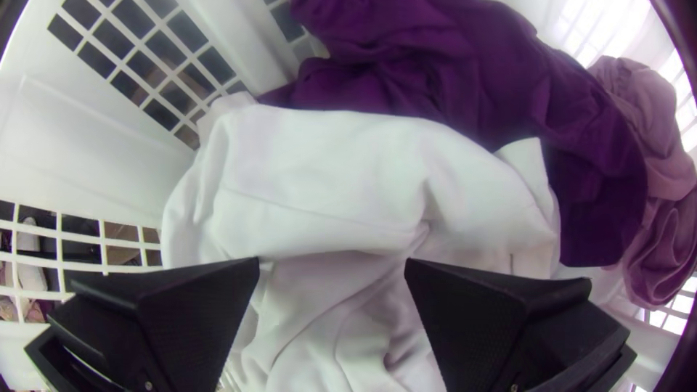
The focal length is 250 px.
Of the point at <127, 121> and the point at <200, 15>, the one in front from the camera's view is the point at <200, 15>.
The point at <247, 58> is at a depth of 16.4 centimeters.
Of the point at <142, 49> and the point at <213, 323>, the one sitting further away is the point at <142, 49>.
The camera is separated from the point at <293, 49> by 17.6 centimeters.
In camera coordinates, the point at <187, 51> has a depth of 13.9 centimeters.
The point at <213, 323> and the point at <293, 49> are 19.6 centimeters apart.
